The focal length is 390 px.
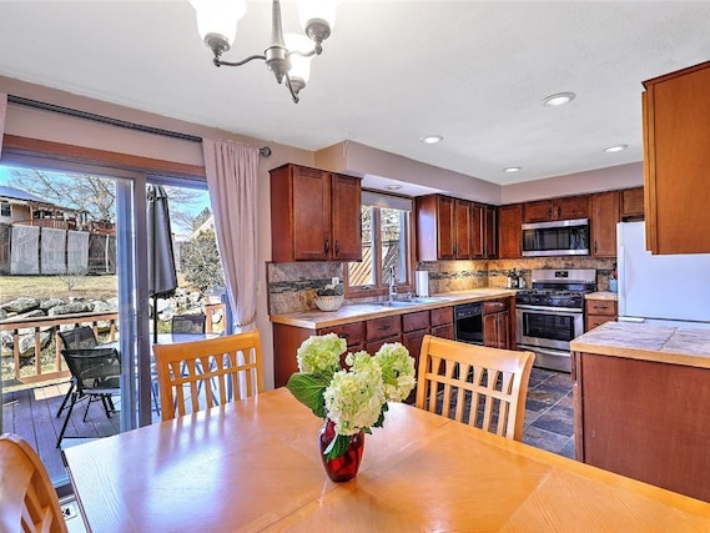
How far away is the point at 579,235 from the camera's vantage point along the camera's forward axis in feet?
14.6

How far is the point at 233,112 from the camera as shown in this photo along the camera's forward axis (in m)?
2.55

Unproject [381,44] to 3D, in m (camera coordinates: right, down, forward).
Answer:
(0.12, -1.02, 1.77)

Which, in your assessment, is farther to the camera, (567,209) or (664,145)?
(567,209)

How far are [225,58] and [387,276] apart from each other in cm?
284

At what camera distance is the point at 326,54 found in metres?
1.85

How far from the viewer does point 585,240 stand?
14.5 feet

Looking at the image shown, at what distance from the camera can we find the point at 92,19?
5.22 feet

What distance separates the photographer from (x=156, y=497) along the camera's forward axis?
92 cm

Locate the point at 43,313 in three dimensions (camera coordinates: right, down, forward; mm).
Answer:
(-1812, 276, 2290)

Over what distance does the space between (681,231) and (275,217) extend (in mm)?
2548

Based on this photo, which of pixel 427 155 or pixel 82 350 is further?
pixel 427 155

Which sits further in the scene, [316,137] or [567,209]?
[567,209]

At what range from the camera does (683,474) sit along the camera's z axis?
164 cm

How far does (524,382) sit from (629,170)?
3.90 m

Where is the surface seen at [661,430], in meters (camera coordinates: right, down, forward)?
(1.36, 0.72, 1.69)

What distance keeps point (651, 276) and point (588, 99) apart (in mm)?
2013

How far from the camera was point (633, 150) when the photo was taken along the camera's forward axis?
11.6 ft

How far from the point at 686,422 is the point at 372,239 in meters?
3.04

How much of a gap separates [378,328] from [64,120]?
2461mm

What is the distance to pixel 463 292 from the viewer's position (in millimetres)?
4889

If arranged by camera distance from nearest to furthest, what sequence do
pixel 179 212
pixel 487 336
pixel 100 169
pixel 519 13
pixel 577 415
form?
pixel 519 13, pixel 577 415, pixel 100 169, pixel 179 212, pixel 487 336

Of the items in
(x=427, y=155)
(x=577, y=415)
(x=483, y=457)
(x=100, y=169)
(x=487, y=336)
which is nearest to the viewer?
(x=483, y=457)
